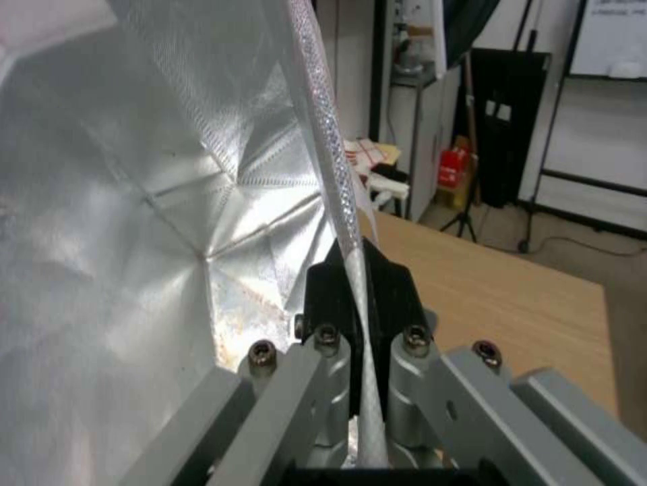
Query: How far from the camera would you say the point at x=125, y=286 is?
A. 1.8 feet
B. 8.6 feet
C. 0.8 feet
D. 3.9 feet
Result: C.
Query: Tell me the distance from the camera to the point at x=435, y=310.
A. 4.1 feet
B. 1.8 feet
C. 0.8 feet
D. 0.4 feet
Result: B.
Query: Give me the direct distance from the point at x=494, y=139 to the point at x=614, y=86.
A. 1.3 feet
B. 2.3 feet
Result: B.
Query: Please give distance of the point at x=98, y=417 from the point at x=639, y=158.
A. 2.1 feet
B. 1.0 feet
C. 9.6 feet
D. 4.5 feet
Result: C.
Query: does the camera sit more than 10 feet from the point at x=494, y=139
A. No
B. Yes
Result: A.
Query: Under 5 feet from the camera, the point at x=639, y=158?
A. No
B. Yes
Result: A.
Query: Which lies at the greater depth: the point at x=553, y=141 or the point at x=98, y=417?
A. the point at x=98, y=417
B. the point at x=553, y=141
Result: B.
Query: How far from the camera would you say the point at x=614, y=86 is?
A. 3.8 feet
B. 6.6 feet
C. 2.2 feet
D. 1.3 feet
Result: B.
